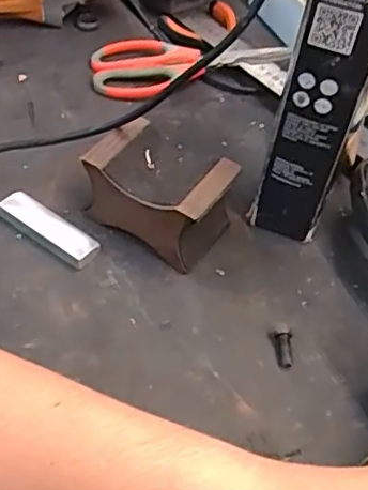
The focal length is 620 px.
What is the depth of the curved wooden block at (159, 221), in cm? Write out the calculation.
Edge pixels: (91, 147), (225, 230)
Physical size across the line of sight: about 11.4 cm
Size in the image = sqrt((225 - 91)^2 + (230 - 147)^2) = 158 px
Distance from the camera = focal length * physical size / size in the image = 620 * 11.4 / 158 = 44.7 cm
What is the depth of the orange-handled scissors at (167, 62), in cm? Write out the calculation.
Edge pixels: (89, 60), (289, 58)
Physical size across the line of sight: about 18.8 cm
Size in the image = sqrt((289 - 89)^2 + (60 - 58)^2) = 200 px
Distance from the camera = focal length * physical size / size in the image = 620 * 18.8 / 200 = 58.3 cm
